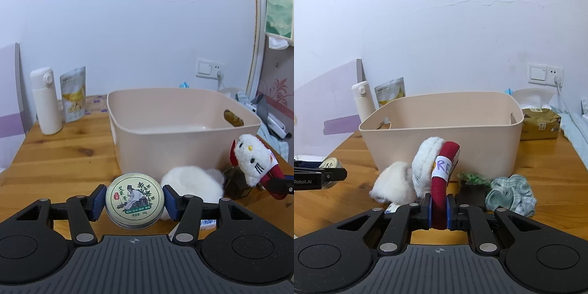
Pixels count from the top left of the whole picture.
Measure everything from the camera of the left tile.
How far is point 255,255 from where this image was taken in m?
0.044

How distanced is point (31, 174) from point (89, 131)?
0.198 metres

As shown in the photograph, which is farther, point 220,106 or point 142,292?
point 220,106

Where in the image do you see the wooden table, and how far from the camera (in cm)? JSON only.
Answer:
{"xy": [63, 158], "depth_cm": 34.2}

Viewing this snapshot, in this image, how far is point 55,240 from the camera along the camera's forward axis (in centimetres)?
5.3

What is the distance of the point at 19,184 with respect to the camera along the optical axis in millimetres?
261

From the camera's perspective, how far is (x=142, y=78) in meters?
0.701

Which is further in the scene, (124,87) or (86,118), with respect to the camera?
(124,87)

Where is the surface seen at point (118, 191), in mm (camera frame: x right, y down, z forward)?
(-23, 36, 133)

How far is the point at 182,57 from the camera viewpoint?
0.686 m

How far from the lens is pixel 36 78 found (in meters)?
0.316

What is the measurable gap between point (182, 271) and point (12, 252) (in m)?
0.062

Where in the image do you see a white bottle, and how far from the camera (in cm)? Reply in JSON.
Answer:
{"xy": [46, 101], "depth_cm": 35.9}

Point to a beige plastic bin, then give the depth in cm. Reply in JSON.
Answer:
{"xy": [181, 135], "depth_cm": 22.2}

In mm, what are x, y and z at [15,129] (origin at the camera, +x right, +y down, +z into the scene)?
(-537, -73, 539)

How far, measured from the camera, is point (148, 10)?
1.719 feet

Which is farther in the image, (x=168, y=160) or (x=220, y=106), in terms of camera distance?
(x=220, y=106)

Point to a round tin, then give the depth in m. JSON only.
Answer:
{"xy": [134, 199], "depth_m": 0.129}

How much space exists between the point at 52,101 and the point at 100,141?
0.168 meters

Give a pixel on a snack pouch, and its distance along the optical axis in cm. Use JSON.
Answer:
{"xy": [73, 97], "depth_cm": 45.2}

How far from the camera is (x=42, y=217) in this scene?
0.222 ft

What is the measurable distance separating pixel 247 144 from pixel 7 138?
80.1 centimetres
